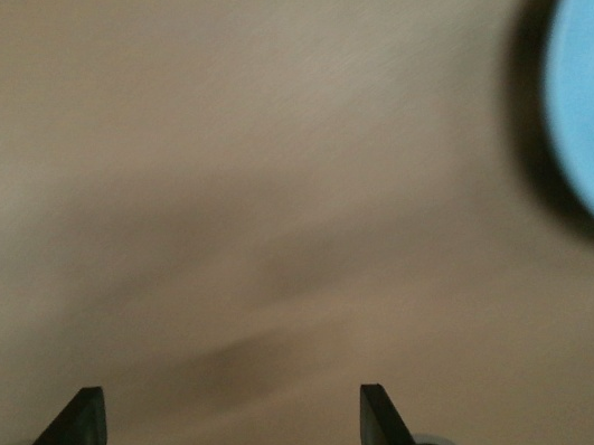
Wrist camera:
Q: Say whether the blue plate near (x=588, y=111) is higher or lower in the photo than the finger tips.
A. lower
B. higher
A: B
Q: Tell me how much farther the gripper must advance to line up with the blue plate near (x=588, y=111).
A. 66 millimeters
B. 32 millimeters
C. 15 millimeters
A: A
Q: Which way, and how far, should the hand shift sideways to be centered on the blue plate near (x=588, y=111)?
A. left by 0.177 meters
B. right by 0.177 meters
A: B
